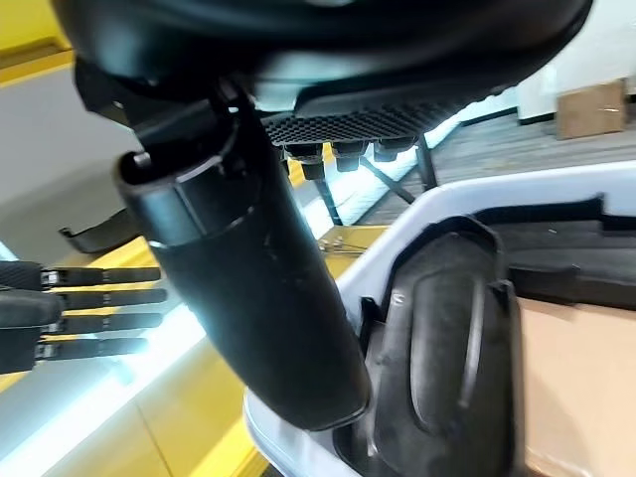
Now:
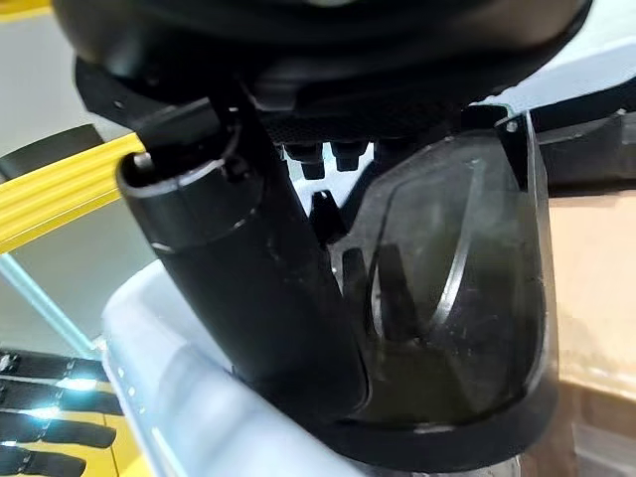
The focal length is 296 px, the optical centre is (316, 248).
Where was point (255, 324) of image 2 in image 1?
on the gripper
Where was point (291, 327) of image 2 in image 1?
on the gripper
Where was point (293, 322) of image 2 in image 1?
on the gripper
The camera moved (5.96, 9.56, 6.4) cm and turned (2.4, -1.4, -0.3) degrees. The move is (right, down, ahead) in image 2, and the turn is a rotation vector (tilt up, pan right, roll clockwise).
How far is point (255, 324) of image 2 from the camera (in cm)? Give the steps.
In image 1: it moves with the camera, so can't triangulate
Depth by eye ≈ 6.5 cm
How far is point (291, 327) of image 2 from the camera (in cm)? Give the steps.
In image 1: it moves with the camera, so can't triangulate
Depth by eye ≈ 6.7 cm
